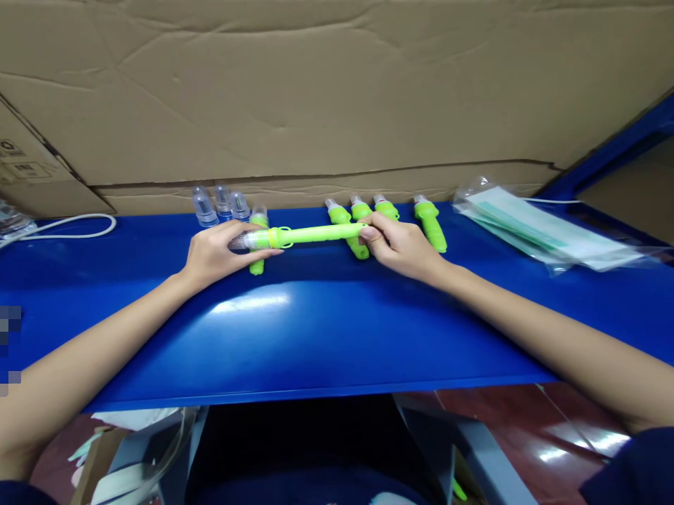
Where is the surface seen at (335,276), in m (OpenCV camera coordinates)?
(-0.004, 0.046, 0.331)

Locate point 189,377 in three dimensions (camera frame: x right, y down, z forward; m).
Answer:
(-0.148, 0.171, 0.198)

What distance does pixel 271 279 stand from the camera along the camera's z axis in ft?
1.005

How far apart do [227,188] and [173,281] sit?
24.9 cm

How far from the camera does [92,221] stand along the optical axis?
12.44 inches

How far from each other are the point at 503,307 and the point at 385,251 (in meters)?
0.127

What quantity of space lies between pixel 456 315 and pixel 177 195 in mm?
510

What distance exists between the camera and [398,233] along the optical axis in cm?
27.1

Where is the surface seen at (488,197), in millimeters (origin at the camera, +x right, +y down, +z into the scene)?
(269, -135, 504)

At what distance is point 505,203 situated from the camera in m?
0.490

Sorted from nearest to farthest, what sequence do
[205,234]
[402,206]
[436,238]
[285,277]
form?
[205,234], [285,277], [436,238], [402,206]

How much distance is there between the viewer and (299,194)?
43.5 centimetres

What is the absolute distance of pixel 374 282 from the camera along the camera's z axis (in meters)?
0.333

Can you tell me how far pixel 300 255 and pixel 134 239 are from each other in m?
0.341

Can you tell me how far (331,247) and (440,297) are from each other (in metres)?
0.166

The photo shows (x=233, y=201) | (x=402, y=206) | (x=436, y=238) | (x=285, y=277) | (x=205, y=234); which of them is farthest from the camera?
(x=402, y=206)

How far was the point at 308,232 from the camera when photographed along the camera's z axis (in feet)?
0.889

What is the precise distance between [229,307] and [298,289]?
0.097 m

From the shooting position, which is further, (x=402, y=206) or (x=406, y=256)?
(x=402, y=206)

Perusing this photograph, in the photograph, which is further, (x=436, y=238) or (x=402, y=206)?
(x=402, y=206)

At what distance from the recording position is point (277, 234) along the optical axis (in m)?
0.262

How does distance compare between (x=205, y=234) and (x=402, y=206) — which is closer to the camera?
(x=205, y=234)

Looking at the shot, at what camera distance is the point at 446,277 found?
0.903 ft
